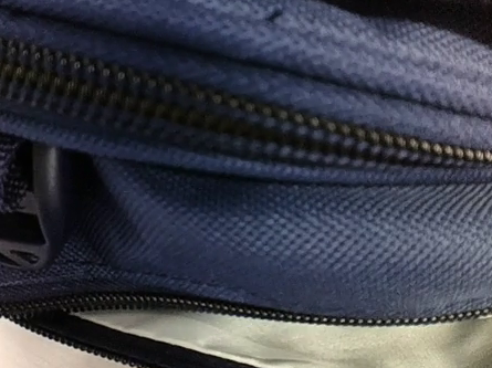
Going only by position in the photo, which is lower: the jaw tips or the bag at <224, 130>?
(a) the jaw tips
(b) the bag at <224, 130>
(a) the jaw tips
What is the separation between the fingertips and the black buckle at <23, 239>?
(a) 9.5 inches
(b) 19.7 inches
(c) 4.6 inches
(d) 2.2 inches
(d) 2.2 inches
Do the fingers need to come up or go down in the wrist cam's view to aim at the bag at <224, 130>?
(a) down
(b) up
(b) up
